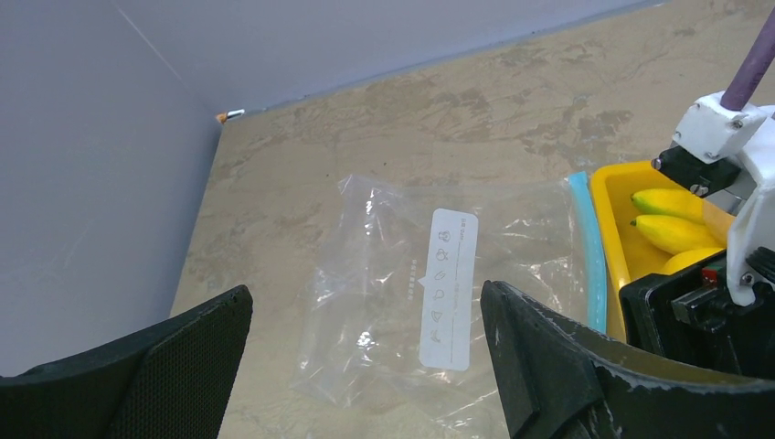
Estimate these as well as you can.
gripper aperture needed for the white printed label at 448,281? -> 4.0 cm
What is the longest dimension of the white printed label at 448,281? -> 12.5 cm
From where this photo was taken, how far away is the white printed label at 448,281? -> 31.4 cm
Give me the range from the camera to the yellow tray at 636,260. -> 36.7 cm
